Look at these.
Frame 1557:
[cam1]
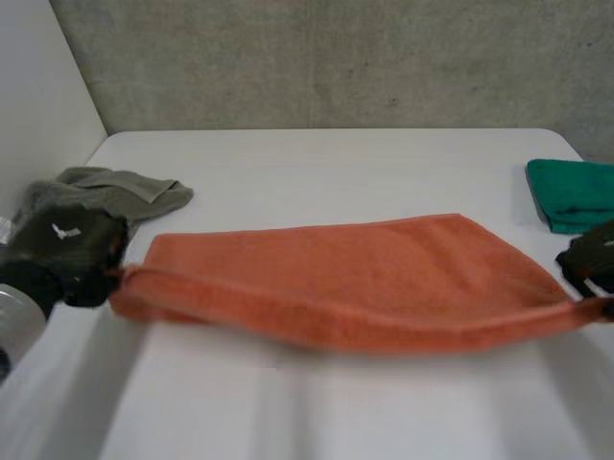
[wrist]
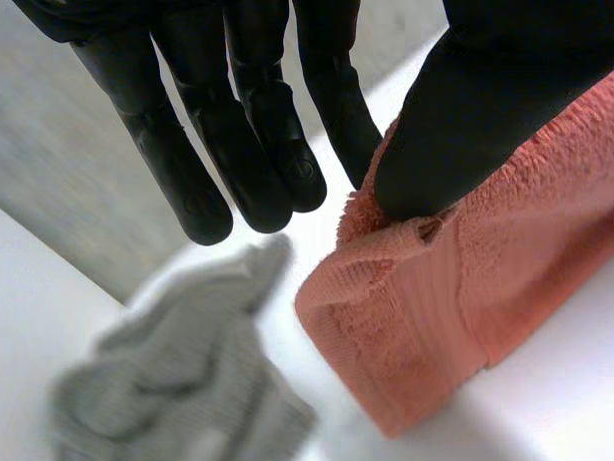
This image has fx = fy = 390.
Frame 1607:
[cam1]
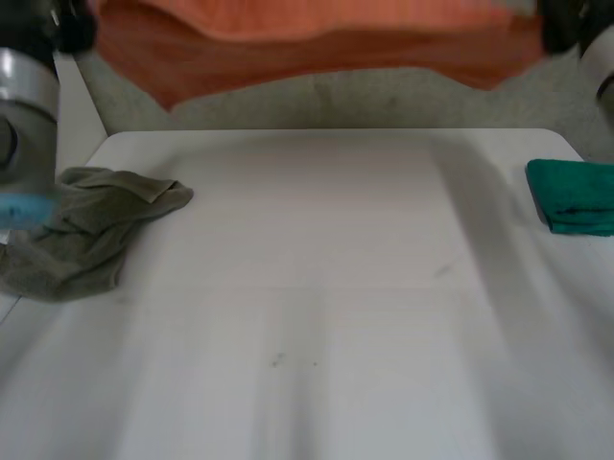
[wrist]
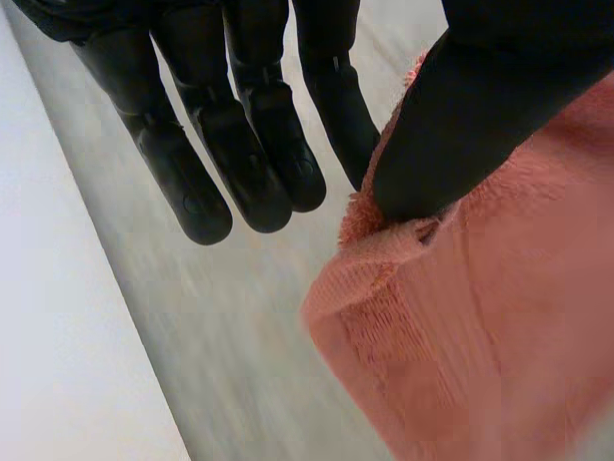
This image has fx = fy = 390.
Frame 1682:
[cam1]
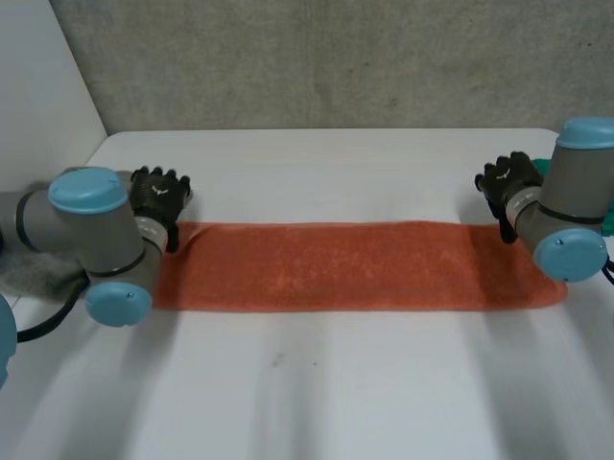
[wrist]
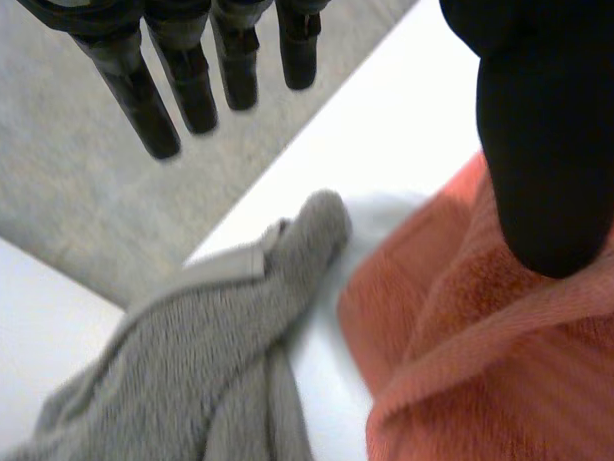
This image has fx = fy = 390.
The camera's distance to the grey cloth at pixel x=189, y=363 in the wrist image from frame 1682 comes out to 0.179 m.
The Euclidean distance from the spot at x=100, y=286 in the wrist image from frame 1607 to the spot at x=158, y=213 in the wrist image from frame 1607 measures 0.141 m.
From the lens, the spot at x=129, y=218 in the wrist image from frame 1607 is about 0.641 m away.
